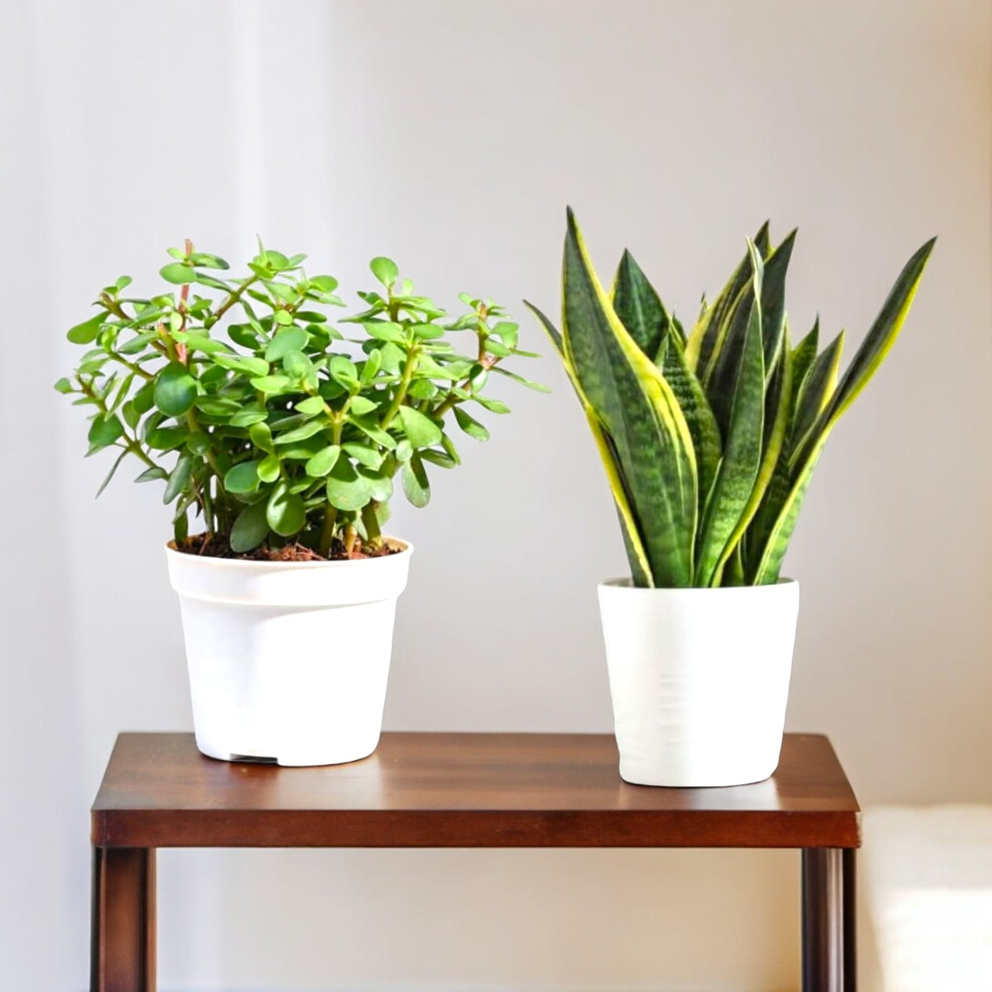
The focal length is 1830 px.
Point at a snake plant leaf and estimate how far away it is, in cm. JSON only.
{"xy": [634, 414], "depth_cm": 102.0}
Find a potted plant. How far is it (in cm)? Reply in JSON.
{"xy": [706, 496], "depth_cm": 104.5}
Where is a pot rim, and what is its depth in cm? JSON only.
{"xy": [294, 566], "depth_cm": 104.2}
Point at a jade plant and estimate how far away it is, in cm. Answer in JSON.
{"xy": [285, 396], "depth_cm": 105.5}
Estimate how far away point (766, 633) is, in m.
1.04
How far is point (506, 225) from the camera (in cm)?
134.9
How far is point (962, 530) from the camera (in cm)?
135.9
